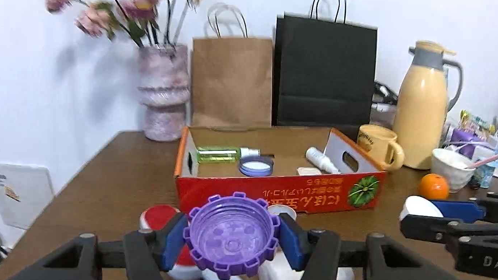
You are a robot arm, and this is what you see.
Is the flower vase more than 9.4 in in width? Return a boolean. False
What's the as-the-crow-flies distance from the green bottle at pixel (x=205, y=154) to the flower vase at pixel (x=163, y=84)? About 7.9 in.
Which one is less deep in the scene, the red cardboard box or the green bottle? The red cardboard box.
